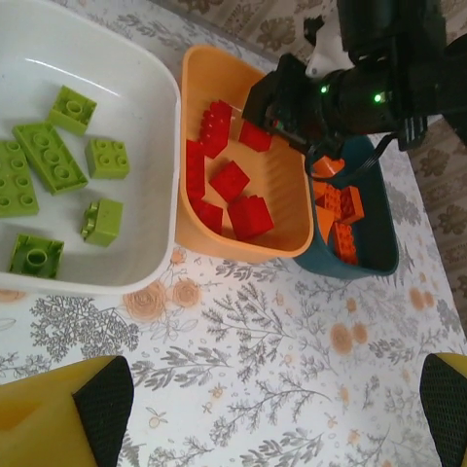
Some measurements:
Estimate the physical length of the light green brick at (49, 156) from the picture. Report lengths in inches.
~2.6 inches
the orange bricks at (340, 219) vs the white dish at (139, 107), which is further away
the orange bricks
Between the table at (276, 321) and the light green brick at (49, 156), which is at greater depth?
the table
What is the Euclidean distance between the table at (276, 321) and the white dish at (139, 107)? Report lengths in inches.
~10.8 inches
